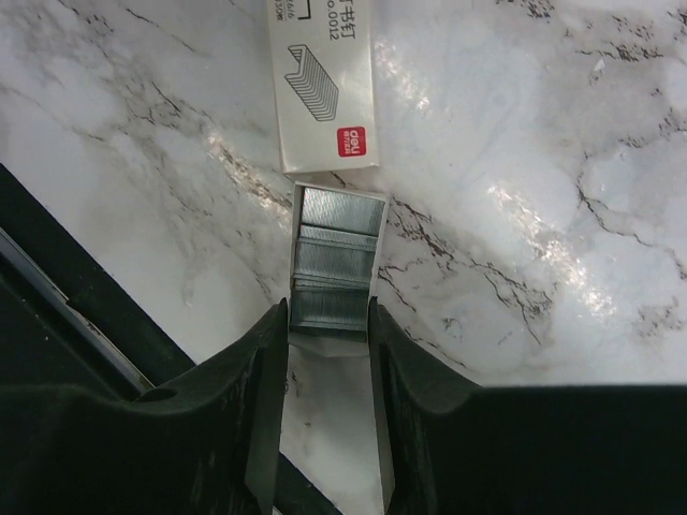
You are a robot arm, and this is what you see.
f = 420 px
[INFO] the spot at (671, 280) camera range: 14 centimetres
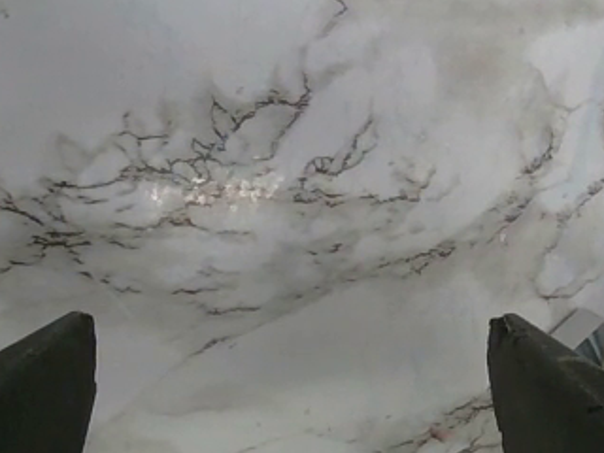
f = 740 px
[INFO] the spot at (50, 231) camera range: 20 centimetres
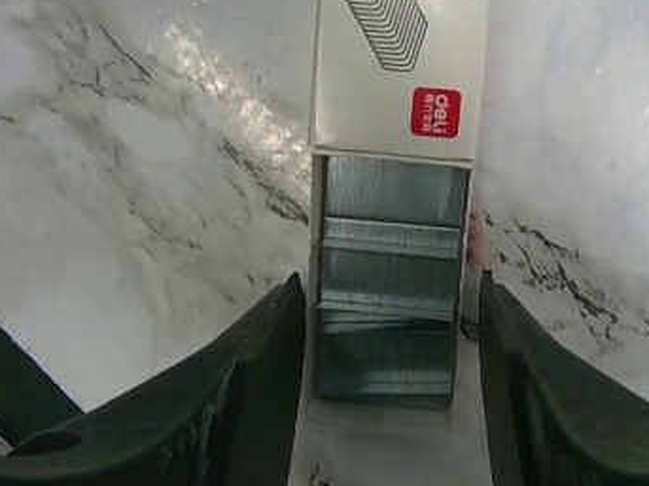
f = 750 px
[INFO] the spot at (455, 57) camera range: 13 centimetres
